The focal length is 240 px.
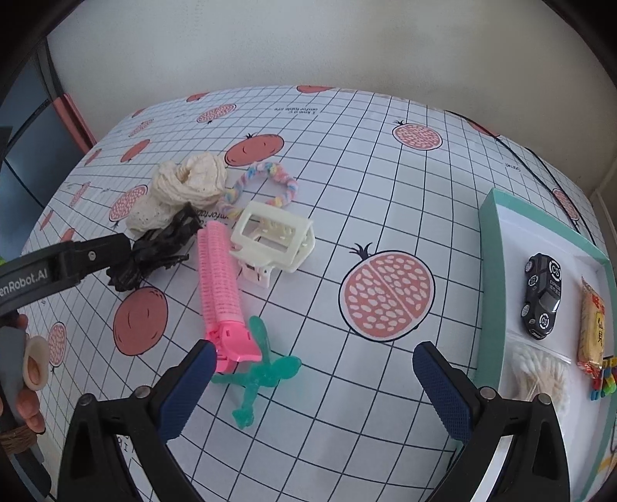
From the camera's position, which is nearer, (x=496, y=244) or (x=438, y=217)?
(x=496, y=244)

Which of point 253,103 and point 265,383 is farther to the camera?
point 253,103

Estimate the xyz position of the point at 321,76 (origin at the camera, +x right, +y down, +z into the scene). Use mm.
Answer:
(18, -403, 366)

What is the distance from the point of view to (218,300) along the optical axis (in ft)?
0.432

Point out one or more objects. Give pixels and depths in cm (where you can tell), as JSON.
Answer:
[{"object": "black toy car", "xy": [542, 295]}, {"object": "teal-rimmed tray", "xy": [490, 293], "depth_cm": 13.5}, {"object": "snack packet", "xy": [592, 328]}, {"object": "pink roller clip", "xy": [221, 285], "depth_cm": 13.9}, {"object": "cream square clip", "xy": [272, 239]}, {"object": "black cable", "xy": [528, 168]}]

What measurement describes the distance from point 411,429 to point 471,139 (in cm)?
34.8

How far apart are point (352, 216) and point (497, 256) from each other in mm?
119

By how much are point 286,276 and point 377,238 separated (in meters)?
0.074

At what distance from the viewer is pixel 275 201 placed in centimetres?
18.3

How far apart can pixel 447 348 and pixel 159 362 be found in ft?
0.681

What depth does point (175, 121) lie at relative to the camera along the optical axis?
1.116 feet

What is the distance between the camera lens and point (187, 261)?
0.182 meters

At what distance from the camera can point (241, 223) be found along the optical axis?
0.158m

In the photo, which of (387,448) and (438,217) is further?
(438,217)

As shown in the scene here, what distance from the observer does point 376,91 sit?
1.177 feet

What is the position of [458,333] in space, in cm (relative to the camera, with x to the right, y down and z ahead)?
(10.0, 4.2, 13.7)

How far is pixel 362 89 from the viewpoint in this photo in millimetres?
365

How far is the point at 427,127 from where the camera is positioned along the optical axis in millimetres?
251
